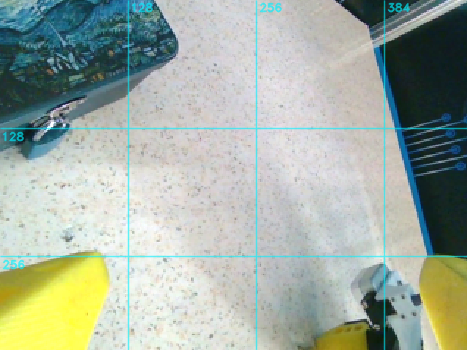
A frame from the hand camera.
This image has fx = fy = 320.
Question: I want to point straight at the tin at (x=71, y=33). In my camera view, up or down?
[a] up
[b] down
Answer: a

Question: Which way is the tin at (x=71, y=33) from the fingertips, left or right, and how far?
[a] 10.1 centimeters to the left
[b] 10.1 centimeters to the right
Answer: a

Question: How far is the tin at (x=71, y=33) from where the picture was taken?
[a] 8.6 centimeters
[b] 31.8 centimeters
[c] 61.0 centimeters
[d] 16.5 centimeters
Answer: d

